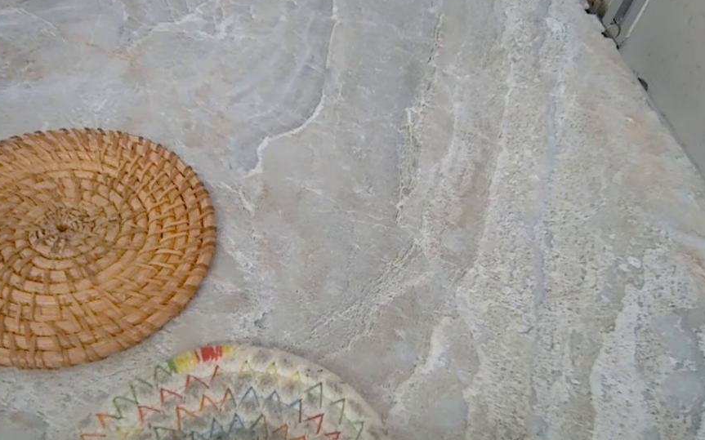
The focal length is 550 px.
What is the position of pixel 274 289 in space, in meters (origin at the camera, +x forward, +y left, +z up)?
(0.209, 0.031, -0.026)

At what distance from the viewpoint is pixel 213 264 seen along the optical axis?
0.21 meters

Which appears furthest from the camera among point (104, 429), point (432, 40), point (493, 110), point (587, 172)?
point (432, 40)

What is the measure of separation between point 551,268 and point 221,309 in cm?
14.2

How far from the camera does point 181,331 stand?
19.1 cm

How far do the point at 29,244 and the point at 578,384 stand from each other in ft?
0.69

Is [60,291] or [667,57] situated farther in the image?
[667,57]

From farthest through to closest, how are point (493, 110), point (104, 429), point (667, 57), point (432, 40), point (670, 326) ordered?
point (667, 57) > point (432, 40) > point (493, 110) > point (670, 326) > point (104, 429)

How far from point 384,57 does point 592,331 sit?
7.08 inches

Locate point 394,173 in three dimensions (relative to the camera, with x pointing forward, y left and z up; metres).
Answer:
(0.262, -0.019, 0.018)

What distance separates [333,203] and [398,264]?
0.04m

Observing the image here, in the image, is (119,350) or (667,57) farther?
(667,57)

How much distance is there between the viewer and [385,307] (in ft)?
0.70

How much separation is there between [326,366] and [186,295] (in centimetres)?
5.7

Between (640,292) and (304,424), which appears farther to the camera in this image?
(640,292)

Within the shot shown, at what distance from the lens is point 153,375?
0.18 m

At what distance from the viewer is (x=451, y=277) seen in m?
0.23

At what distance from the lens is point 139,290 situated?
0.642 feet

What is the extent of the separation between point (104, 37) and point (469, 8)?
0.730 ft

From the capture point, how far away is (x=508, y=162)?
0.927ft

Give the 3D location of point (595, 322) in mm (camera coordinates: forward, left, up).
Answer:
(227, -100, -42)

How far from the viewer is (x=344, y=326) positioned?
0.671 ft

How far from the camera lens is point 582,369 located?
21.1 centimetres
